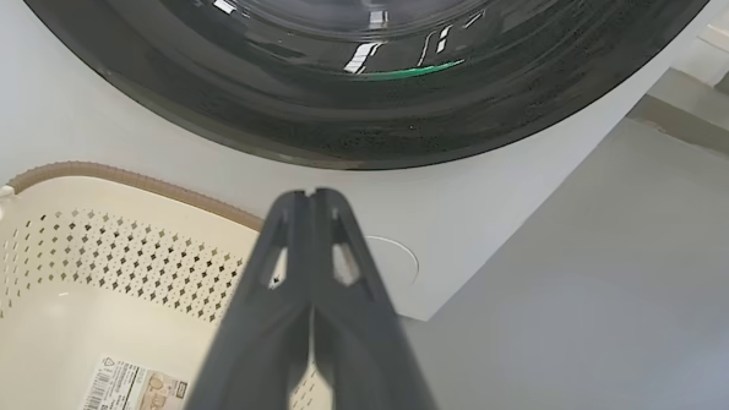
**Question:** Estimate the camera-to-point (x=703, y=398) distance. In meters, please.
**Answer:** 0.849 m

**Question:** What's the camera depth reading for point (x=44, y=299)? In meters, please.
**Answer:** 0.520 m

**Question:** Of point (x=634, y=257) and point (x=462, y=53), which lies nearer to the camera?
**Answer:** point (x=462, y=53)

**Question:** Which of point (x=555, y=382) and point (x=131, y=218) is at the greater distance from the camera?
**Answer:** point (x=555, y=382)

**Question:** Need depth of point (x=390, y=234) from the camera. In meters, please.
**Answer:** 0.570 m

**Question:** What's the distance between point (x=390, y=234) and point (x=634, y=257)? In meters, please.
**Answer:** 0.592 m

